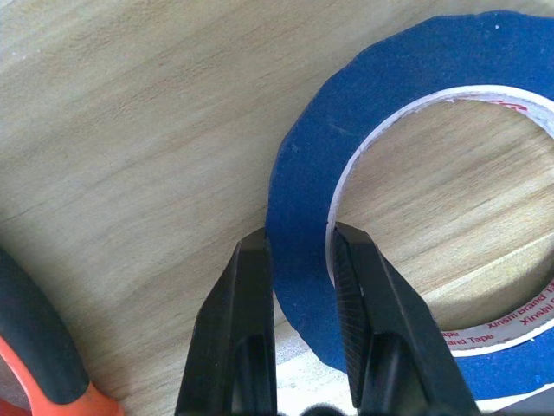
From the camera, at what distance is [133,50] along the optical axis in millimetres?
97

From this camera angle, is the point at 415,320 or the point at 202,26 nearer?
the point at 415,320

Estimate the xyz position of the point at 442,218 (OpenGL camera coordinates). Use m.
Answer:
(0.054, -0.003, -0.108)

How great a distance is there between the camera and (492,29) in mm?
88

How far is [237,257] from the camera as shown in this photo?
79 millimetres

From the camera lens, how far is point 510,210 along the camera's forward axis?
107 millimetres

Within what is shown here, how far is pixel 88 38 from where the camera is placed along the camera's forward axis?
9.6 centimetres

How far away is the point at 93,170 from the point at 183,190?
0.091 feet

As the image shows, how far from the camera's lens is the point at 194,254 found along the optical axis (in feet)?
0.361

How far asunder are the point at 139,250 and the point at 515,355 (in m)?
0.118

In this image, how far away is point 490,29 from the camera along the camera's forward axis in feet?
0.288

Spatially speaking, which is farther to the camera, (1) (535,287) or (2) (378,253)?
(1) (535,287)

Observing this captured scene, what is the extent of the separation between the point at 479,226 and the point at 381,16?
0.233 feet

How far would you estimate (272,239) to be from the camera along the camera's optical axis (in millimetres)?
95

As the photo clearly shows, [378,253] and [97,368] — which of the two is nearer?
[378,253]

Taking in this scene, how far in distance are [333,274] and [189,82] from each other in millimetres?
68

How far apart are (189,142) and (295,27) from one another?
45mm

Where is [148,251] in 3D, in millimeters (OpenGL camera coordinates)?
(-40, -14, -109)

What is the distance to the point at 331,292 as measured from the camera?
0.097 m

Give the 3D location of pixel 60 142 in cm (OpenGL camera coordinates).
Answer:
(-6.4, 2.0, -10.2)

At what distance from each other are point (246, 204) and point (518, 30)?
0.087 m
